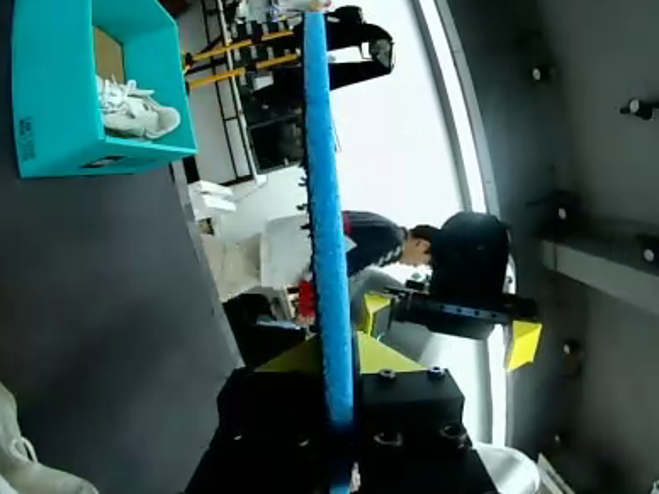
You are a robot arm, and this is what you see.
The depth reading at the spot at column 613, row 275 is 196cm.
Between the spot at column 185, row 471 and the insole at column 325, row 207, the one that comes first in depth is the insole at column 325, row 207.
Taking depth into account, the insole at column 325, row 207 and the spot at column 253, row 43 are 278cm apart.
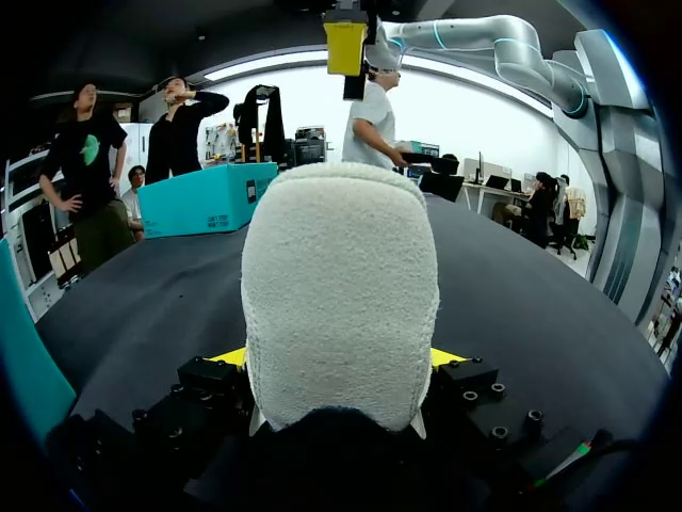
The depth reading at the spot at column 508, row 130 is 245cm.
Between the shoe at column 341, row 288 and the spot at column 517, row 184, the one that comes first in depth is the shoe at column 341, row 288.
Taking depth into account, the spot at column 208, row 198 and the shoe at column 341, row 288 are 46cm apart.
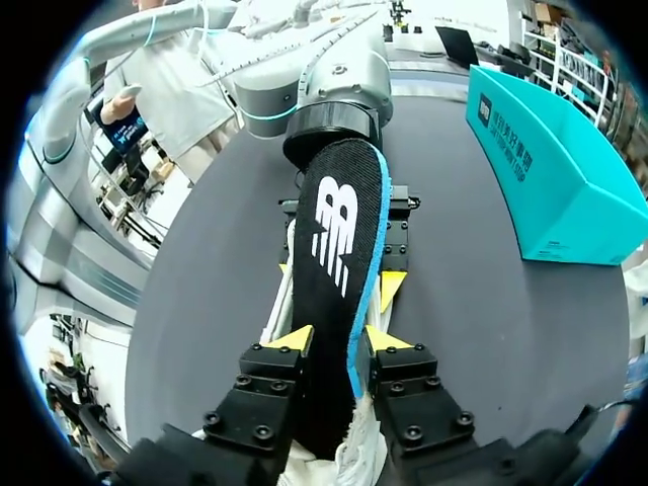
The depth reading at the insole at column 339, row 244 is 10cm.
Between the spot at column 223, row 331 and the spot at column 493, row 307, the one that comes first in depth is the spot at column 493, row 307.
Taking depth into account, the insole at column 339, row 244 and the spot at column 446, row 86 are 75cm apart.
